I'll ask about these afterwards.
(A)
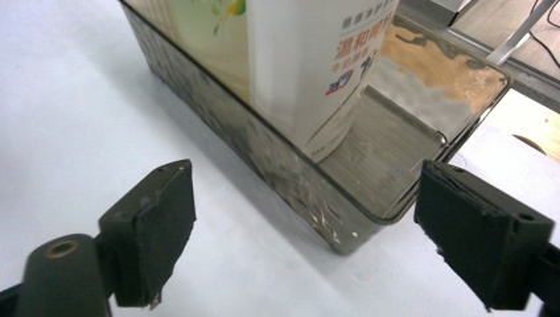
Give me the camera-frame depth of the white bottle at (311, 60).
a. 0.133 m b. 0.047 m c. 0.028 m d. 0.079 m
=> a.
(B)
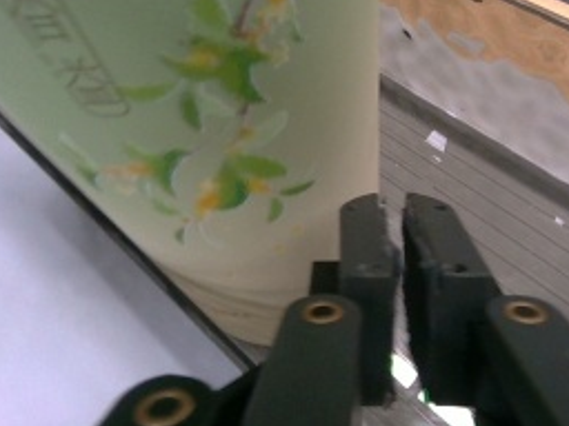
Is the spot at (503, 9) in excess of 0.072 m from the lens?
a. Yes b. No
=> a.
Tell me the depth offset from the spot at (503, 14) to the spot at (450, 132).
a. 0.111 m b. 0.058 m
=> b.
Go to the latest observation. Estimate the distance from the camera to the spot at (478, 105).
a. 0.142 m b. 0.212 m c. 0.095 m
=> b.
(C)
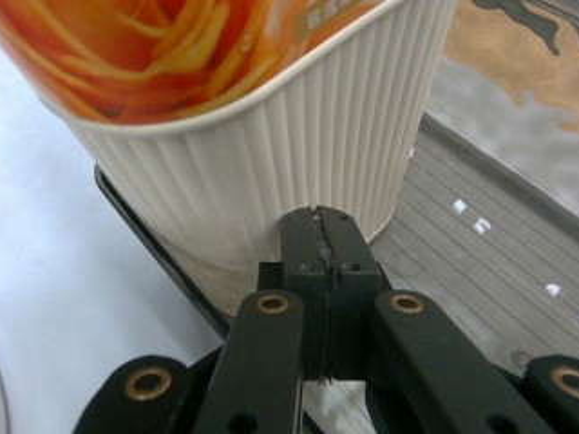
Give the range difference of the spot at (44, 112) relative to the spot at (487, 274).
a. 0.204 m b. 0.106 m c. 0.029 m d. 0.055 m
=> d.
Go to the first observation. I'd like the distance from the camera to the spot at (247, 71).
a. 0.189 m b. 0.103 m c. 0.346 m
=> a.
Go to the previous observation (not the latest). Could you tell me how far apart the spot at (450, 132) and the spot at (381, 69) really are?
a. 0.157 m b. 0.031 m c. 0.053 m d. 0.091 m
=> c.
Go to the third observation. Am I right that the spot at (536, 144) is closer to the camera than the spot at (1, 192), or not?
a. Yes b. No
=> a.
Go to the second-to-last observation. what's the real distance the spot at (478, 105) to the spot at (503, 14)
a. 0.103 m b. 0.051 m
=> b.
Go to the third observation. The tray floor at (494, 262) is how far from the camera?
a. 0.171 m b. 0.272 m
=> a.
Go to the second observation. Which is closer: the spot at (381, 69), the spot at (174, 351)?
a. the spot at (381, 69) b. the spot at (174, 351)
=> b.
